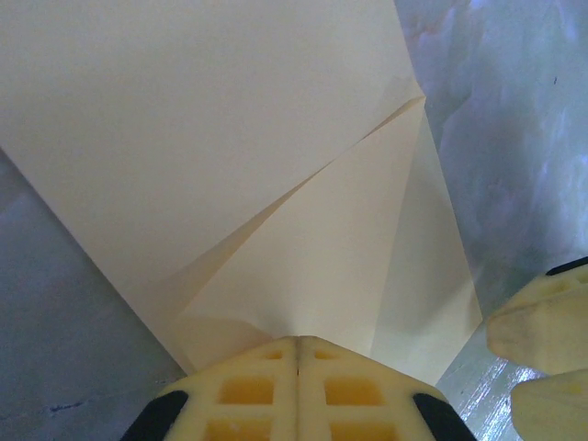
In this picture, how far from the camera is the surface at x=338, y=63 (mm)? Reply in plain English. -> Looks like 92 millimetres.
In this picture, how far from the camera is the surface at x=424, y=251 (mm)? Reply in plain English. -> Looks like 122 millimetres.
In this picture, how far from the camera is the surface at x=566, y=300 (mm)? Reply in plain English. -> Looks like 127 millimetres.
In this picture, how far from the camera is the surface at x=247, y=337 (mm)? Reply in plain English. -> Looks like 87 millimetres.
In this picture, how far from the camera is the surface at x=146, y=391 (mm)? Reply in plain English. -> Looks like 75 millimetres.
